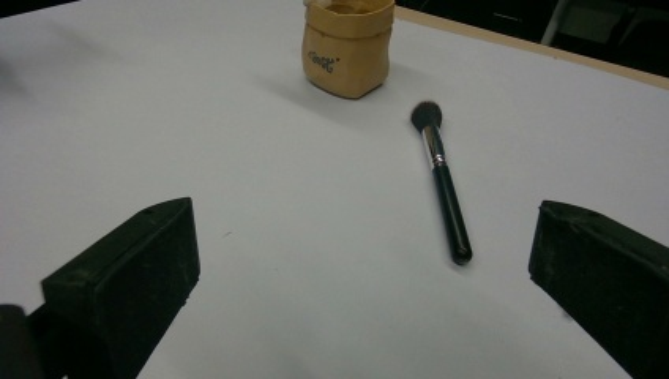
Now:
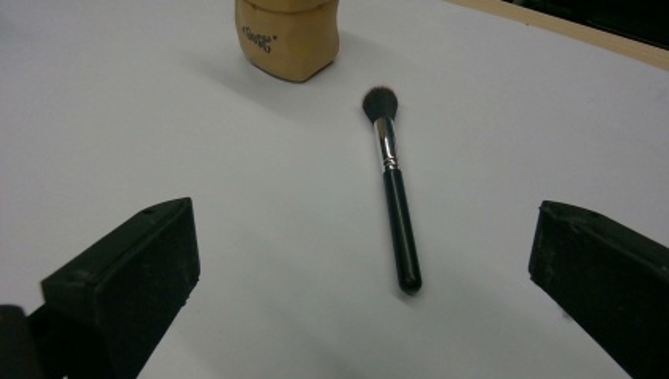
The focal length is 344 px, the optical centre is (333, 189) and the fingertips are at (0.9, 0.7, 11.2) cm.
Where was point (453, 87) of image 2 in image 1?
[491, 106]
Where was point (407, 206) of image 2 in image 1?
[456, 195]
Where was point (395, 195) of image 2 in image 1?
[444, 187]
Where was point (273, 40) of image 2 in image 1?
[336, 61]
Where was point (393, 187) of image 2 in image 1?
[442, 181]
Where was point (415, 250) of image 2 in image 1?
[465, 228]
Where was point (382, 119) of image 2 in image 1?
[429, 126]
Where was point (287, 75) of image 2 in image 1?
[345, 91]
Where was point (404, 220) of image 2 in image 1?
[453, 206]
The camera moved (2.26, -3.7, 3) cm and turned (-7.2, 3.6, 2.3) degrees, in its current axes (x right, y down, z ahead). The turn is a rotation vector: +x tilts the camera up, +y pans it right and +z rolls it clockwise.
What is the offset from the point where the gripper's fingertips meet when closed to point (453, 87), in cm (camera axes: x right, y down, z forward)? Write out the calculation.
Match in image 1: (491, 106)
Lens distortion: small
With the camera's turn undone = (491, 106) rotated by (7.2, -3.6, -2.3) degrees = (467, 55)
Parallax in y = 55 - 87 = -32 px
Pixels from centre = 55 - 189 = -134 px
Depth = (focal length × move down - pixels from centre × move ahead) / parallax = (344 × (-3.7) - (-134) × 3) / (-32) = (-1272.8 - (-402)) / (-32) = -870.8 / (-32) = 27.2 cm
Right of the camera = (x - centre x) × depth / focal length = (453 - 333) × 27.2 / 344 = 9.5 cm
Down from the camera = (y - centre y) × depth / focal length = (87 - 189) × 27.2 / 344 = -8.1 cm
Offset = (right, down, depth) - fingertips = (9.5, -8.1, 27.2) - (0.9, 0.7, 11.2) = (8.6, -8.8, 16.0) cm
Between the fingers? no
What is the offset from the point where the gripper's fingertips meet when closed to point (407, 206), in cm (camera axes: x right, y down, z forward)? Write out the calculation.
Match in image 1: (456, 195)
Lens distortion: small
With the camera's turn undone = (456, 195) rotated by (7.2, -3.6, -2.3) degrees = (432, 147)
Parallax in y = 147 - 206 = -59 px
Pixels from centre = 147 - 189 = -42 px
Depth = (focal length × move down - pixels from centre × move ahead) / parallax = (344 × (-3.7) - (-42) × 3) / (-59) = (-1272.8 - (-126)) / (-59) = -1146.8 / (-59) = 19.4 cm
Right of the camera = (x - centre x) × depth / focal length = (407 - 333) × 19.4 / 344 = 4.2 cm
Down from the camera = (y - centre y) × depth / focal length = (206 - 189) × 19.4 / 344 = 1.0 cm
Offset = (right, down, depth) - fingertips = (4.2, 1.0, 19.4) - (0.9, 0.7, 11.2) = (3.3, 0.3, 8.2) cm
Between the fingers? no
